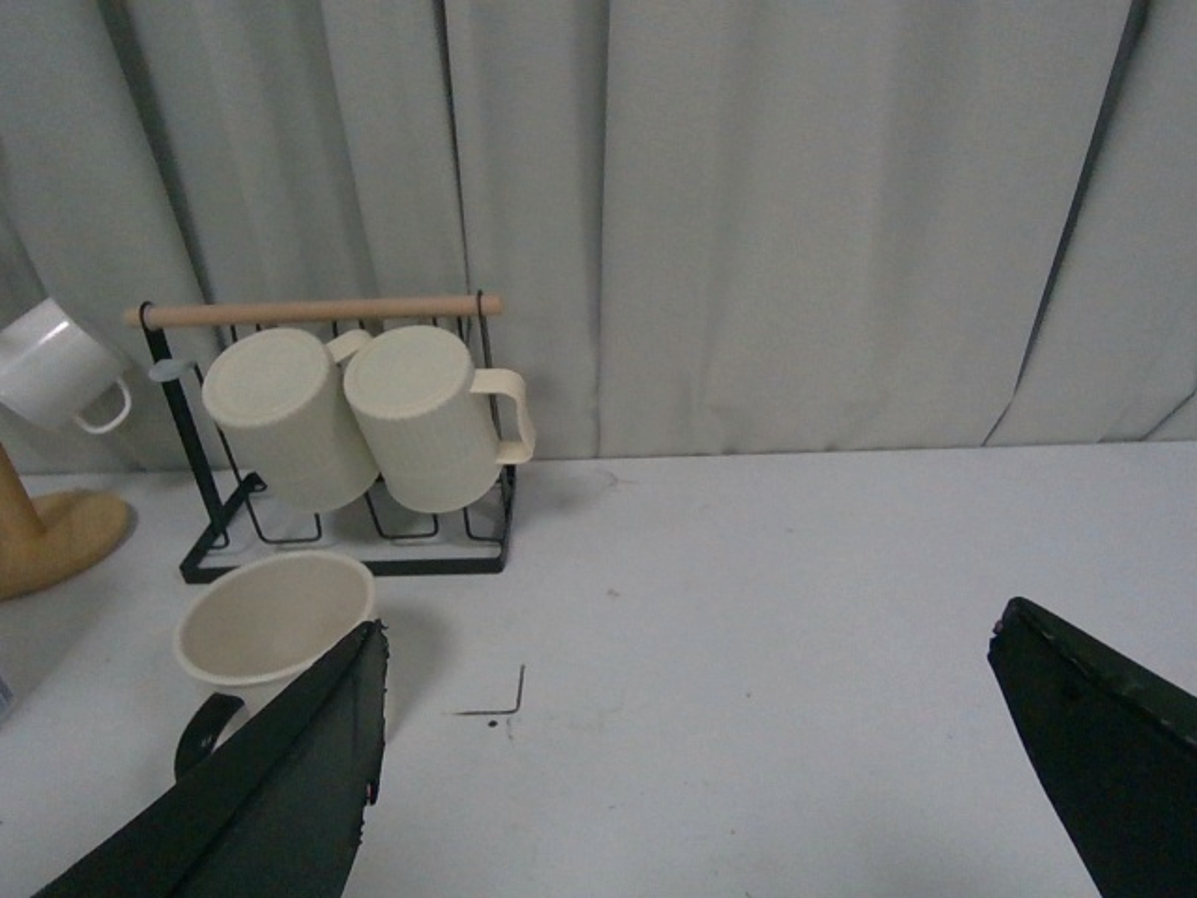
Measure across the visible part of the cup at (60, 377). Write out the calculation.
True size ≈ 6.4 cm
Edges: (27, 418), (93, 339)
Size in pixels = √((93 - 27)² + (418 - 339)²) = 103 px
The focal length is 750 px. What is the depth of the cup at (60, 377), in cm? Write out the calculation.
Distance from the camera = focal length × true size / size in pixels = 750 × 6.4 / 103 = 46.6 cm
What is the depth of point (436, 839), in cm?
34.7
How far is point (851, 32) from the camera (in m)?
0.438
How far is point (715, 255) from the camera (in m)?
0.517
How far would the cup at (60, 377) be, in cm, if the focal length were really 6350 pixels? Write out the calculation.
Distance from the camera = focal length × true size / size in pixels = 6350 × 6.4 / 103 = 394.6 cm
